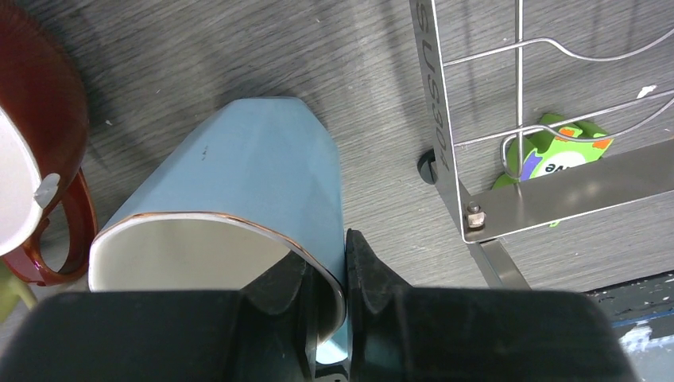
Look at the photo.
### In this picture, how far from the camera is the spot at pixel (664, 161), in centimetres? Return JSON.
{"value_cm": 15.2}

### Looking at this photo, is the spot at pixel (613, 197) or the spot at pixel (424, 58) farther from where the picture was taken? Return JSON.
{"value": "spot at pixel (613, 197)"}

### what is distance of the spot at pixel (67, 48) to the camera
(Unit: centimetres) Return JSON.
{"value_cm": 16.8}

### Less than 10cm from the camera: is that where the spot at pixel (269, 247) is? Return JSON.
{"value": false}

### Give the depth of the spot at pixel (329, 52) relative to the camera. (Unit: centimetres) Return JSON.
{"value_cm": 17.6}

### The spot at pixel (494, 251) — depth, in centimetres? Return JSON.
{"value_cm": 14.8}

